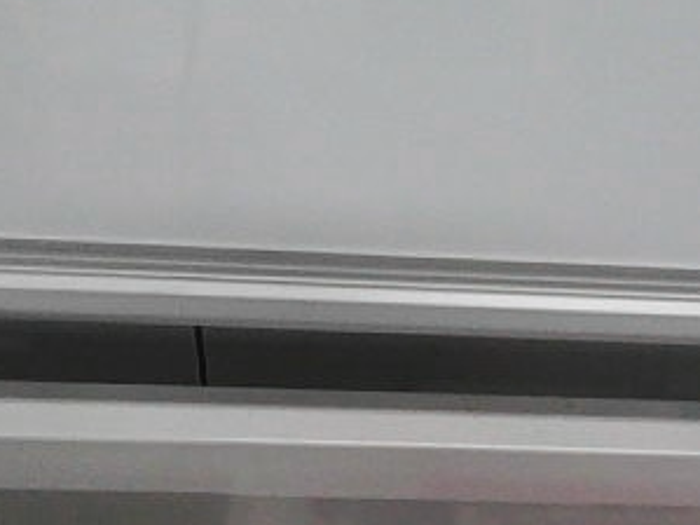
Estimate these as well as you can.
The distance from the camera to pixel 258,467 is 28.4 cm.
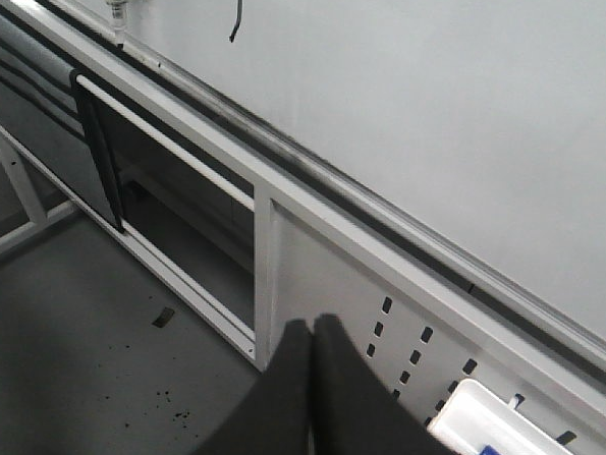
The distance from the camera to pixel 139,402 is 107.0 cm.
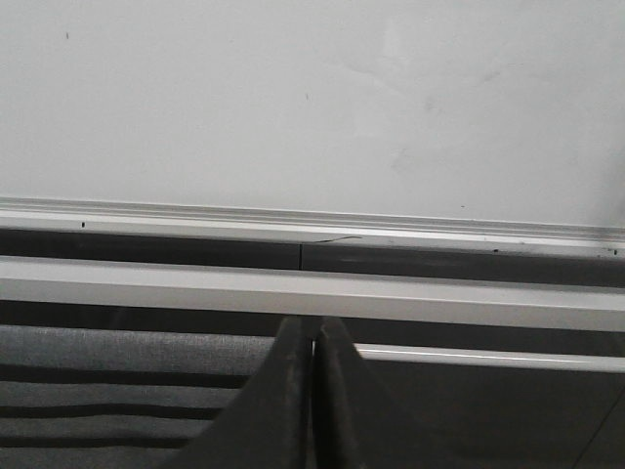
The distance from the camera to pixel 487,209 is 25.1 cm.
